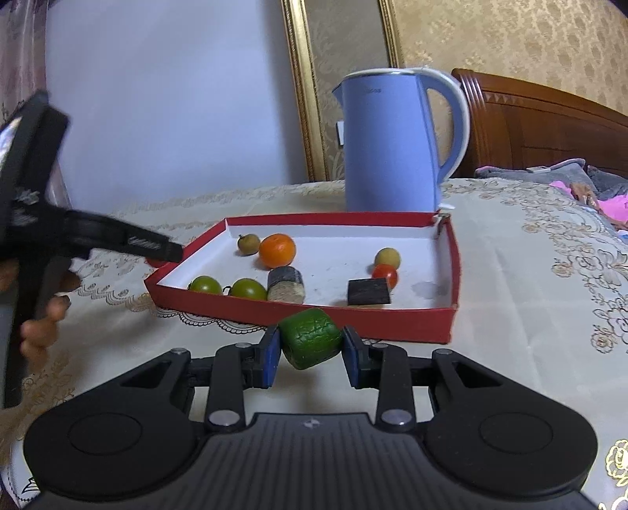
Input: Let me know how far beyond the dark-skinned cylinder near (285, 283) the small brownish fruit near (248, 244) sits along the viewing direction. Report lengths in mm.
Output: about 119 mm
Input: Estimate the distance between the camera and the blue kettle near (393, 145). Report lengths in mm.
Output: about 372 mm
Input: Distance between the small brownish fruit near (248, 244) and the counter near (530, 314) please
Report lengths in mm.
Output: about 332 mm
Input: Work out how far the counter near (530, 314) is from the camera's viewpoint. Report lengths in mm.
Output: about 206 mm
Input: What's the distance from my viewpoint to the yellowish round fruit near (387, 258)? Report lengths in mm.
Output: about 290 mm
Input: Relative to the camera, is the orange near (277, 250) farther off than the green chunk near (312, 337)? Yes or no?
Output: yes
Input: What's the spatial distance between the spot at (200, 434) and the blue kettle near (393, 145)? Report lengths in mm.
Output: about 400 mm
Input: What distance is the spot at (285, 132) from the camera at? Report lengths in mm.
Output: about 1068 mm
